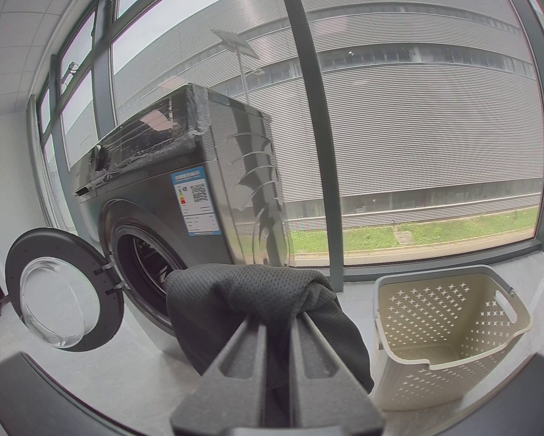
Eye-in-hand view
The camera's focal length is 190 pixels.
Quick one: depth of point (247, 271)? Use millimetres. 85 millimetres
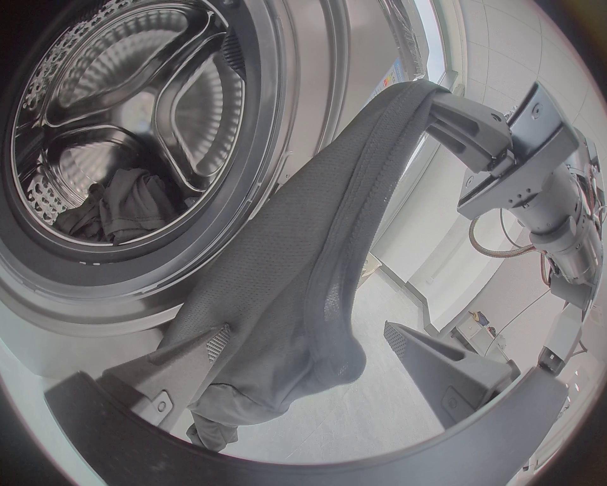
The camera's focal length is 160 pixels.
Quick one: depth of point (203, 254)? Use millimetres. 164 millimetres
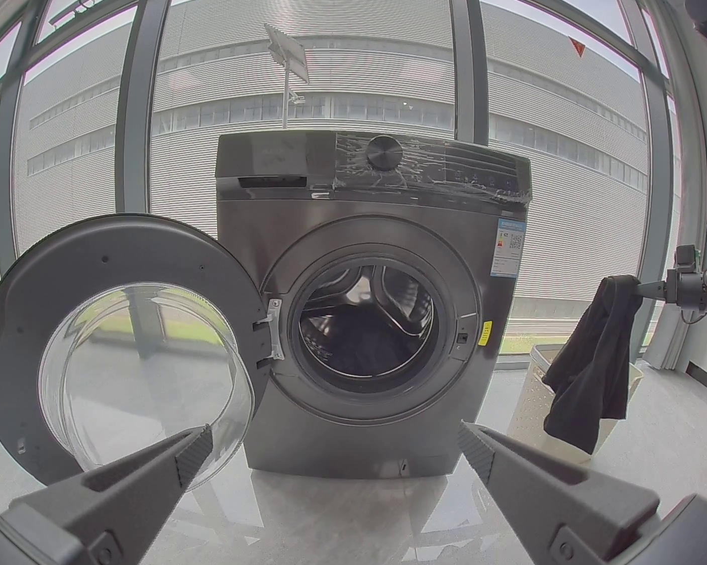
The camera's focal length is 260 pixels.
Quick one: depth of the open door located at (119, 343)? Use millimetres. 238 millimetres
